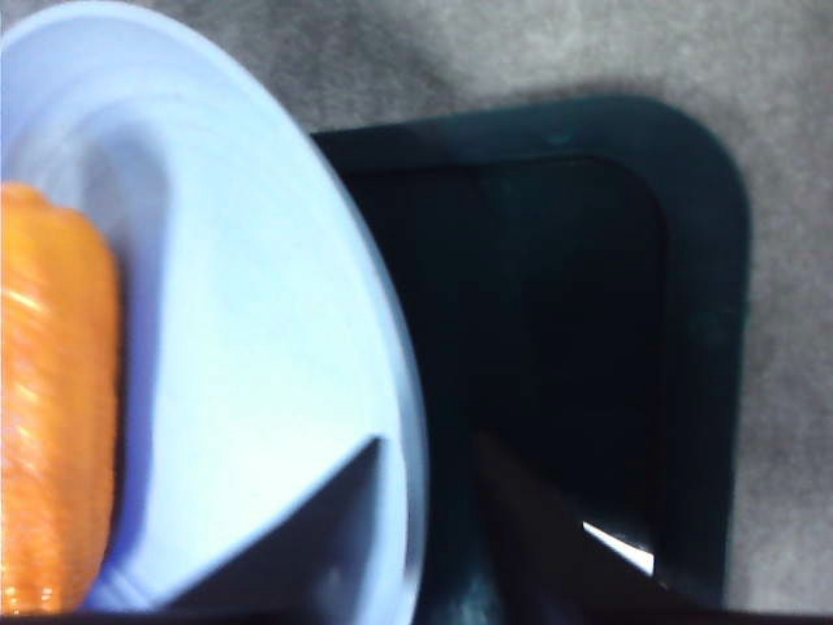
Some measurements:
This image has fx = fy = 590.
vertical error from the tool axis to the tray near (561, 326), wrist view: Up by 2.7 cm.
remaining stroke from the gripper tips to the corn near (52, 417): 3.0 cm.
side offset from the fingertips to the tray near (561, 326): Right by 2.6 cm.
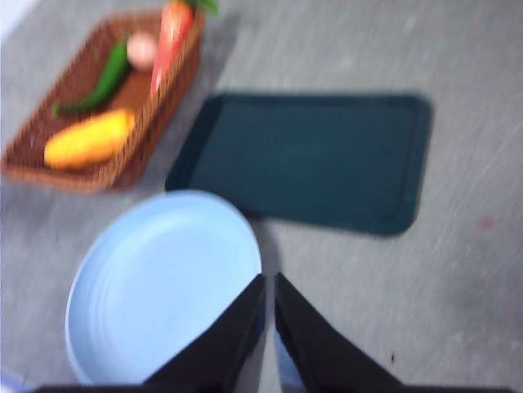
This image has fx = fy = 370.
remaining stroke from the gripper tips to the blue plate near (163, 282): 20.5 cm.
side offset from the fingertips to the blue plate: Left by 10.3 cm.
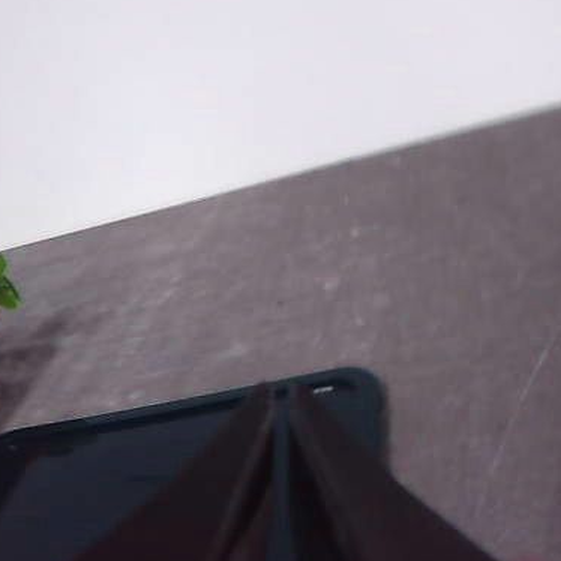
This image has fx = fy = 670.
remaining stroke from the gripper tips to the black tray near (86, 483): 20.1 cm.
side offset from the fingertips to the black tray near (86, 483): Left by 10.8 cm.
